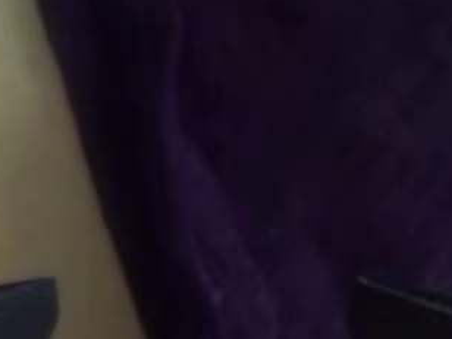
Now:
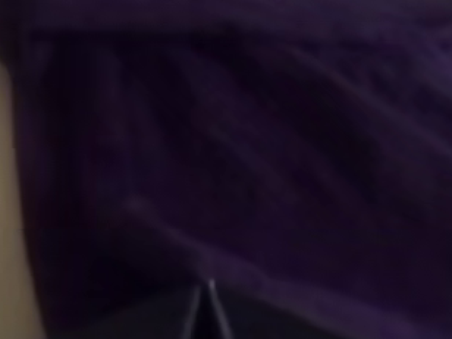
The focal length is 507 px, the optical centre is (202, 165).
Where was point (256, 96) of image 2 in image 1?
out of view
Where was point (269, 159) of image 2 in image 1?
out of view
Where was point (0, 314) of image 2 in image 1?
[20, 103]
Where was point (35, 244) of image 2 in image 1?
[54, 17]
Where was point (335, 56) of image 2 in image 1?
out of view
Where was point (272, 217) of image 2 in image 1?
out of view
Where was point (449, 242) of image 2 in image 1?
out of view
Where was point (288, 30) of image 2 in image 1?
out of view
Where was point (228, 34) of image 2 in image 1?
out of view
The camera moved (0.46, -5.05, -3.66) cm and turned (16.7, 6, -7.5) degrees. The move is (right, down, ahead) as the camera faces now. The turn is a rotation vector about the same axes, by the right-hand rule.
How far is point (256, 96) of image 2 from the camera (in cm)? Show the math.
Match in image 1: out of view, so can't triangulate
Estimated depth ≈ 30.1 cm
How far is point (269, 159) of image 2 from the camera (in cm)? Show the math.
Match in image 1: out of view, so can't triangulate
Estimated depth ≈ 28.1 cm
